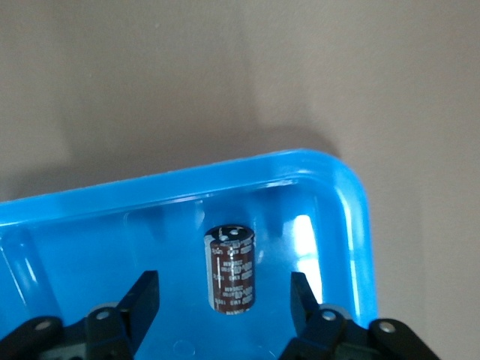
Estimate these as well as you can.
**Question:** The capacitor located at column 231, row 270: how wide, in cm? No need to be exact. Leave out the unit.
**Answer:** 3

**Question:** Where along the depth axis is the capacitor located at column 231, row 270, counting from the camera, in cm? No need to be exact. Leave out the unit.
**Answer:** 16

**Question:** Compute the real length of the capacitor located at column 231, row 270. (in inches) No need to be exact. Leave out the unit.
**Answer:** 2

